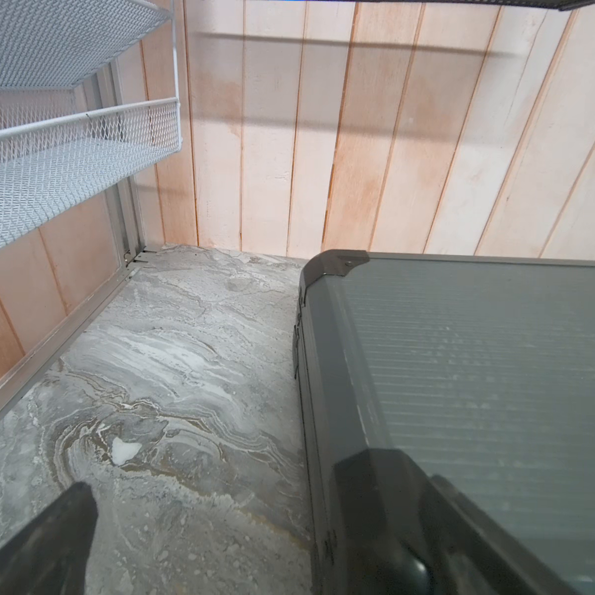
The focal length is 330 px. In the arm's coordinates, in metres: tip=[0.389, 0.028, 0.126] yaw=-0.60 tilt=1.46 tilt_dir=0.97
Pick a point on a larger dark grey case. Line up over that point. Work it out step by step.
Larger dark grey case: at (538, 392)
Going straight down, the gripper lands: below the picture
Error right in the picture: about 0.126 m
Error up in the picture: about 0.053 m
Picture right, in the arm's axes = (cos(yaw), sin(yaw)) = (cos(-0.60), sin(-0.60)) = (0.825, -0.565)
Picture up, in the arm's axes = (-sin(yaw), cos(yaw)) = (0.565, 0.825)
Move = error right * picture right + error up * picture up = 0.126 * (0.825, -0.565) + 0.053 * (0.565, 0.825) = (0.134, -0.027) m
Goal = tip + move = (0.389, 0.028) + (0.134, -0.027) = (0.523, 0.001) m
Length of the move = sqrt(0.134^2 + (-0.027)^2) = 0.137 m
Already lined up (within 0.02 m)? 0.137 >= 0.02, so no
